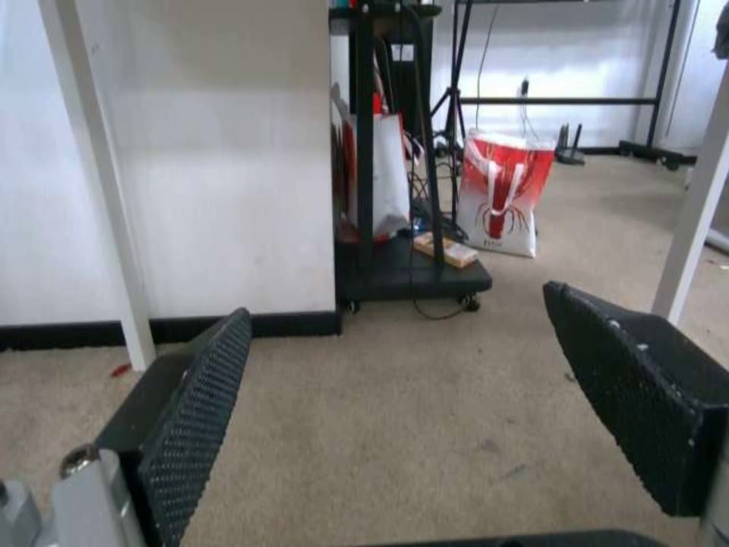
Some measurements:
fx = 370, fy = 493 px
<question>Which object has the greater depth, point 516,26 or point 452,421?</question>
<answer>Point 516,26</answer>
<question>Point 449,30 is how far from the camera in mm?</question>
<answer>Around 2508 millimeters</answer>
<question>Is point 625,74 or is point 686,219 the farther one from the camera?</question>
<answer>Point 625,74</answer>
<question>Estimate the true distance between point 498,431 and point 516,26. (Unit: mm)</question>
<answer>Around 2593 millimeters</answer>
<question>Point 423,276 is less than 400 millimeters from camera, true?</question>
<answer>Nope</answer>
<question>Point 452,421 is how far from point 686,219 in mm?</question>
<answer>Around 623 millimeters</answer>
